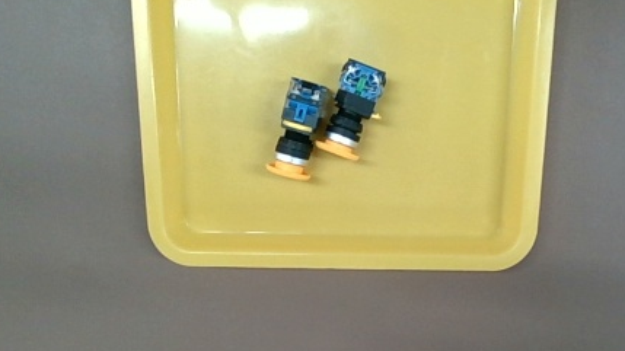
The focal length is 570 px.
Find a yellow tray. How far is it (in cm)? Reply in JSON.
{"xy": [239, 12], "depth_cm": 46.9}
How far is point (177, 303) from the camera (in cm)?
52.8
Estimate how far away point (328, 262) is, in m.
0.490
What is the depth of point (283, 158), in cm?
46.3
